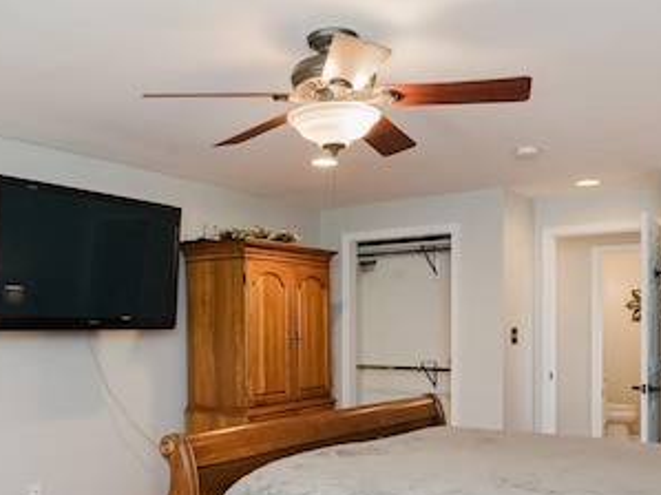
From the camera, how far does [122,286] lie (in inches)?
166

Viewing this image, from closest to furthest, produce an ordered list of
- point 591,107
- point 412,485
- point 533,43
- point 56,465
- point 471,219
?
point 412,485, point 533,43, point 591,107, point 56,465, point 471,219

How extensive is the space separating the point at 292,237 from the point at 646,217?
228cm

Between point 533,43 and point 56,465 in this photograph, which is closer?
point 533,43

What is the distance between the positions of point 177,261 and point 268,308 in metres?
0.67

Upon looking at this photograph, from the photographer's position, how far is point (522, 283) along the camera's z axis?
562 cm

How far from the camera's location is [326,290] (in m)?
5.39

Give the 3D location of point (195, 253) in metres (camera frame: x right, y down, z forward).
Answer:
(-0.91, 0.05, 4.87)

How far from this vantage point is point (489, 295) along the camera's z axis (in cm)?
529

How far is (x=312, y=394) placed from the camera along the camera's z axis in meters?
5.15

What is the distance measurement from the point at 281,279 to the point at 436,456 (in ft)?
7.93

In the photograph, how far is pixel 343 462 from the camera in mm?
2536

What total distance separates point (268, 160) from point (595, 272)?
356cm

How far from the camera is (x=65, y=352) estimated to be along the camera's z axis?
420 centimetres

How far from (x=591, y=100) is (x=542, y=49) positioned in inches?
27.2

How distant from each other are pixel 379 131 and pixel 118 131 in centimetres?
167

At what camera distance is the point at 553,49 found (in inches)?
109

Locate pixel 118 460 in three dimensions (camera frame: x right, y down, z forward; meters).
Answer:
(-1.35, 1.36, 4.43)

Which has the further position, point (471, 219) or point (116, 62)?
point (471, 219)

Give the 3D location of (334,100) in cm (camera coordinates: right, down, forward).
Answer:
(1, -49, 253)

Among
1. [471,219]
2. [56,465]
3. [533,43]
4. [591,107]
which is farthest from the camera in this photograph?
[471,219]

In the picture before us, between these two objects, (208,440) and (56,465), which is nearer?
(208,440)

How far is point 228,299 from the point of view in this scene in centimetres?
468
